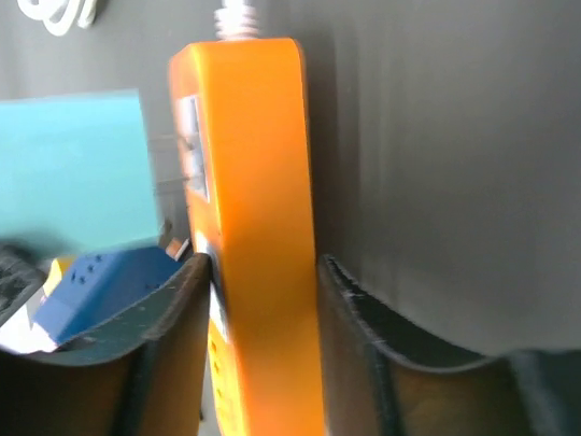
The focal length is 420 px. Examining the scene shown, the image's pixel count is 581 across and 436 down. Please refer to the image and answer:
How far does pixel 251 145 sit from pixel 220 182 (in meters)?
0.01

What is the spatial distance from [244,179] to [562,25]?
0.09 meters

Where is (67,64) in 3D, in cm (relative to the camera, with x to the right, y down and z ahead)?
(-18.7, -12.9, 34.0)

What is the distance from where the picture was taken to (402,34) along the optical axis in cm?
12.2

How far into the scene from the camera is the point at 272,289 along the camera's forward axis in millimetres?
134

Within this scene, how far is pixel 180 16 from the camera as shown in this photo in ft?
0.67

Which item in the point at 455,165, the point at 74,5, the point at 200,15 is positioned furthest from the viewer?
the point at 74,5

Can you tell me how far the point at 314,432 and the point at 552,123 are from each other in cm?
12.4

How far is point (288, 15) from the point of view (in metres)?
0.15

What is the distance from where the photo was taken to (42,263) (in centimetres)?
10.2

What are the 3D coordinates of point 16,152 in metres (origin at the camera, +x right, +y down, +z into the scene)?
(-0.065, -0.016, 0.097)

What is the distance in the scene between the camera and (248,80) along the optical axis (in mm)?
117

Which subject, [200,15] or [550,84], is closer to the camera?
[550,84]

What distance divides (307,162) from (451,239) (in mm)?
48

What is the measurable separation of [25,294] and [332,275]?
80 mm

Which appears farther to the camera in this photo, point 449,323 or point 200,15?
point 200,15

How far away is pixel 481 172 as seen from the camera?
0.11m

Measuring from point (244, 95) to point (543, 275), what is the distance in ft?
0.30

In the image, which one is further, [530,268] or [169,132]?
[169,132]

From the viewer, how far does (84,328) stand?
179mm

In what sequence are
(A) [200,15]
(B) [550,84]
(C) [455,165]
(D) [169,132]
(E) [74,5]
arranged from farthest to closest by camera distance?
(E) [74,5] > (D) [169,132] > (A) [200,15] > (C) [455,165] > (B) [550,84]

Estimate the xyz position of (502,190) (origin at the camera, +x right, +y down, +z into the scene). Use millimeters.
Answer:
(55, -7, 111)

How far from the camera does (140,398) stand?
2.41 inches
